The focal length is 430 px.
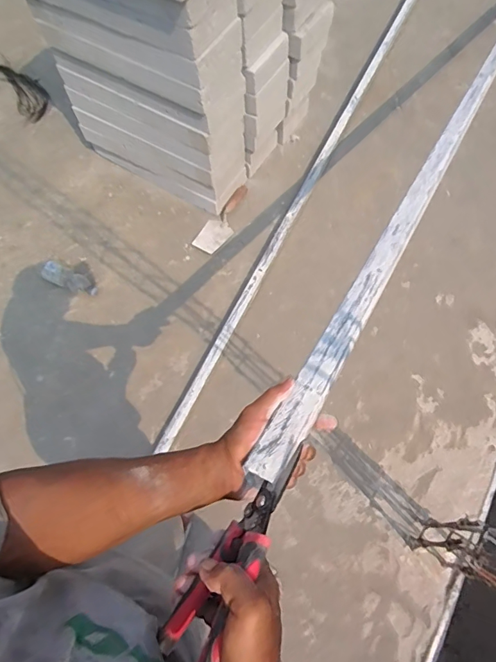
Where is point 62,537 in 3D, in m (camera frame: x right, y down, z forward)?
(-0.152, 0.169, 0.352)

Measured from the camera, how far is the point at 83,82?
146.8 cm

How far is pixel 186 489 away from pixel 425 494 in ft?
3.407

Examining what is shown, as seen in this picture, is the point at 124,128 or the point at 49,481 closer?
the point at 49,481

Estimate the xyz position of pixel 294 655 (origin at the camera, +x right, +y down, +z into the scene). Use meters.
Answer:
(0.123, 0.856, 1.121)

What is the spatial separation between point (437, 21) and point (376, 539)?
7.204 feet

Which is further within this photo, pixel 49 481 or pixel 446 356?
pixel 446 356

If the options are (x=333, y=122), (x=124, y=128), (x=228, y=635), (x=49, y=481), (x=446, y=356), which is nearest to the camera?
(x=228, y=635)

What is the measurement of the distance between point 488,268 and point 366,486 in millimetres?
879

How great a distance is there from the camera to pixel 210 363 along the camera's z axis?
1385 millimetres

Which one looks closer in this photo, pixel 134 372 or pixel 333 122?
pixel 134 372

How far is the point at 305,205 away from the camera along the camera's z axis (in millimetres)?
1598

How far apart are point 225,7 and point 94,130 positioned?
80.0 centimetres

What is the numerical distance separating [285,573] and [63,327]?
1.066 meters

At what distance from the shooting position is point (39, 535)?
344 millimetres

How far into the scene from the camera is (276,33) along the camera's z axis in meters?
1.288

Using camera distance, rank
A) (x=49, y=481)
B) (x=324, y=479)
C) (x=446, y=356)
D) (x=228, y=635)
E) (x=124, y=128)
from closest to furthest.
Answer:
1. (x=228, y=635)
2. (x=49, y=481)
3. (x=324, y=479)
4. (x=446, y=356)
5. (x=124, y=128)

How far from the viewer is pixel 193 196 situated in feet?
5.389

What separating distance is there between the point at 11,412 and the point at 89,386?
0.828 ft

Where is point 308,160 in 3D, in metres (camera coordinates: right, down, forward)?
(0.245, -0.682, 1.731)

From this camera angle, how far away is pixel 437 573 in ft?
3.878

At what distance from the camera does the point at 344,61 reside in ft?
6.695

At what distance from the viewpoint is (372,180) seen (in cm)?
165.4
